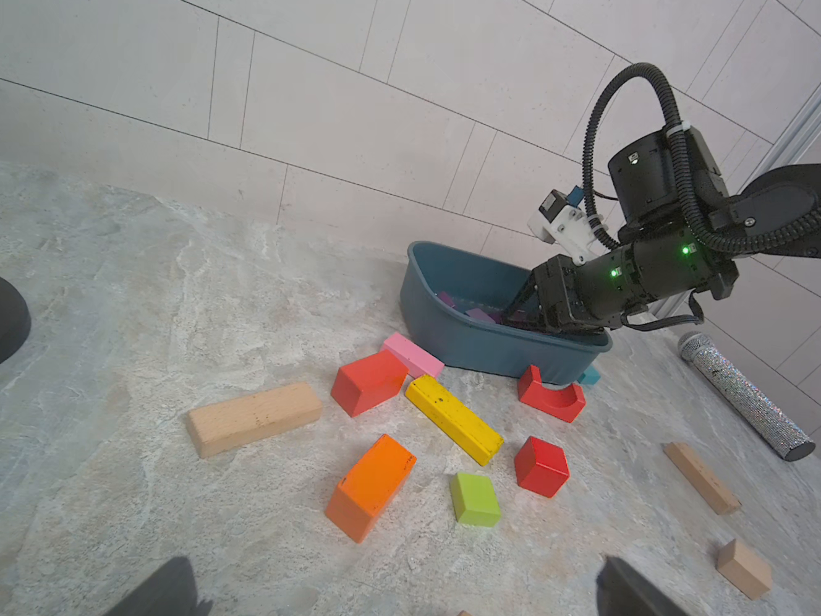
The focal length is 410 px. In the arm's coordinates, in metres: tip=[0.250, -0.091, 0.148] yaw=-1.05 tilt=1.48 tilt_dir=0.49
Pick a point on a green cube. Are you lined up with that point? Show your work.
Green cube: pixel (474, 499)
Where the gripper would land if lowered straight down: below the picture
Offset right in the picture ≈ 0.108 m
Offset up in the picture ≈ 0.143 m
Picture right, in the arm's axes = (cos(yaw), sin(yaw)) = (cos(-1.05), sin(-1.05)) = (0.498, -0.867)
Picture up, in the arm's axes = (-sin(yaw), cos(yaw)) = (0.867, 0.498)
Move = offset right × picture right + offset up × picture up = 0.108 × (0.498, -0.867) + 0.143 × (0.867, 0.498) = (0.178, -0.022) m
Goal = tip + move = (0.250, -0.091) + (0.178, -0.022) = (0.428, -0.113) m
Distance to move = √(0.178² + (-0.022)²) = 0.179 m
Lined up (within 0.02 m)? 0.179 ≥ 0.02, so no
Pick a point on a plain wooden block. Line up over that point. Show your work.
Plain wooden block: pixel (227, 425)
Where the gripper would land if lowered straight down: below the picture
Offset right in the picture ≈ -0.076 m
Offset up in the picture ≈ 0.151 m
Picture right, in the arm's axes = (cos(yaw), sin(yaw)) = (cos(-1.05), sin(-1.05)) = (0.498, -0.867)
Picture up, in the arm's axes = (-sin(yaw), cos(yaw)) = (0.867, 0.498)
Move = offset right × picture right + offset up × picture up = -0.076 × (0.498, -0.867) + 0.151 × (0.867, 0.498) = (0.093, 0.141) m
Goal = tip + move = (0.250, -0.091) + (0.093, 0.141) = (0.343, 0.050) m
Distance to move = √(0.093² + 0.141²) = 0.169 m
Lined up already (within 0.02 m)? 0.169 ≥ 0.02, so no
